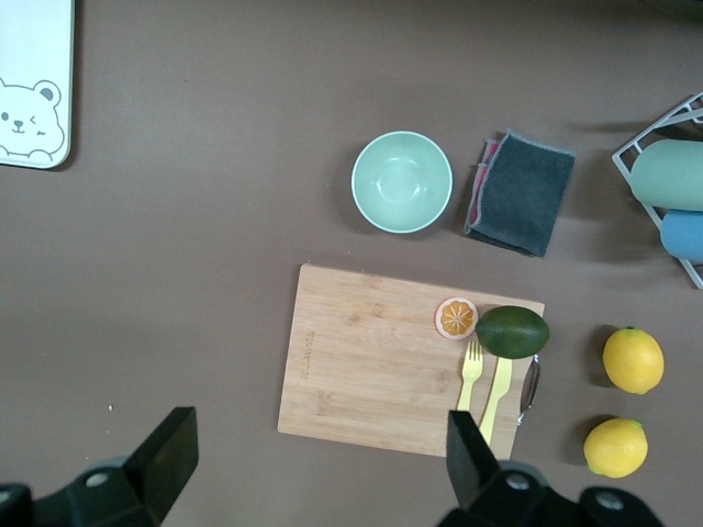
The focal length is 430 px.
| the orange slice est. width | 6 centimeters. |
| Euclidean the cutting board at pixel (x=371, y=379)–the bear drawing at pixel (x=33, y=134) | 55 centimeters. |
